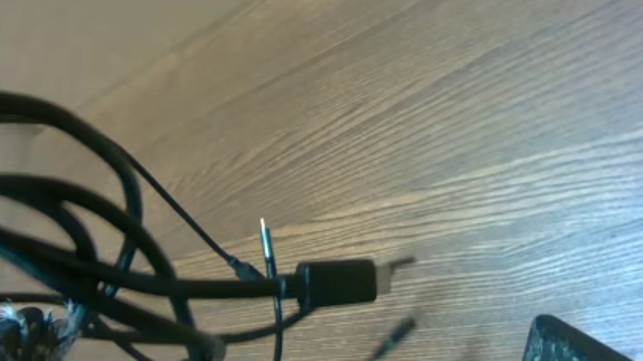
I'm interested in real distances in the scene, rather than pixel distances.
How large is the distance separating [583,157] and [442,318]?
18.1 centimetres

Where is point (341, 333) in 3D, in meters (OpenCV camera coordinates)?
(0.019, 0.151, 0.508)

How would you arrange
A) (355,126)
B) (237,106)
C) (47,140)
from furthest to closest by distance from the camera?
(47,140) > (237,106) > (355,126)

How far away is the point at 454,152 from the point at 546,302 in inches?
6.16

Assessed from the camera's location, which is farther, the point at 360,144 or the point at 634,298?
the point at 360,144

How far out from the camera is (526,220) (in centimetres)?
43.6

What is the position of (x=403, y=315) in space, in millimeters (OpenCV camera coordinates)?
(76, 124, 477)

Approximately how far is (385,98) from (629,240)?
0.272m

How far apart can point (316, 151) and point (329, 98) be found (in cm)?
6.8

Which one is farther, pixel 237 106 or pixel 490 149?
pixel 237 106

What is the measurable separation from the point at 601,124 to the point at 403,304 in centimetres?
23.1

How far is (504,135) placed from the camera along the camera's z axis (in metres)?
0.469

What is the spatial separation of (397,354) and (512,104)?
0.253m

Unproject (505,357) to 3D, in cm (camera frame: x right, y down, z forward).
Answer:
(14.7, 14.1, 41.6)

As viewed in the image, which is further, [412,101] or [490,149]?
[412,101]

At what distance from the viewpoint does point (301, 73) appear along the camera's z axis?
25.57 inches

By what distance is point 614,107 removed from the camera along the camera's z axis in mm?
421

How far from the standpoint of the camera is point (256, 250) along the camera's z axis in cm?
60.6

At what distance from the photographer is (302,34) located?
0.672 m

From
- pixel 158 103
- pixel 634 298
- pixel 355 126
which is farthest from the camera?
pixel 158 103

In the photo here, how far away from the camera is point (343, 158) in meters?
0.570

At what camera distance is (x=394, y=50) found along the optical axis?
573 millimetres

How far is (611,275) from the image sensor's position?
390mm
